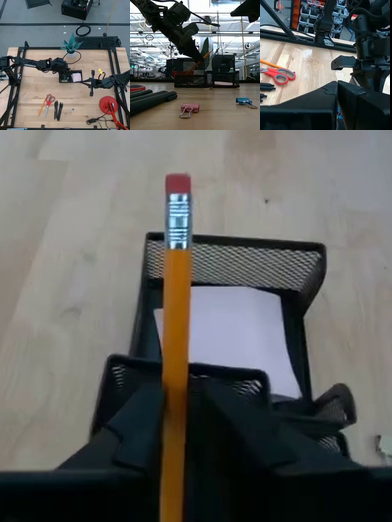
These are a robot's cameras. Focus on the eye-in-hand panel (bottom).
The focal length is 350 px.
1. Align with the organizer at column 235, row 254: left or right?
Right
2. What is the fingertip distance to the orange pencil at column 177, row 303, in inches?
1 inch
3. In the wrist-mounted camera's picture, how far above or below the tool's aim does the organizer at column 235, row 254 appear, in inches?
1 inch up
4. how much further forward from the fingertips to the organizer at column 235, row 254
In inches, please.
4 inches
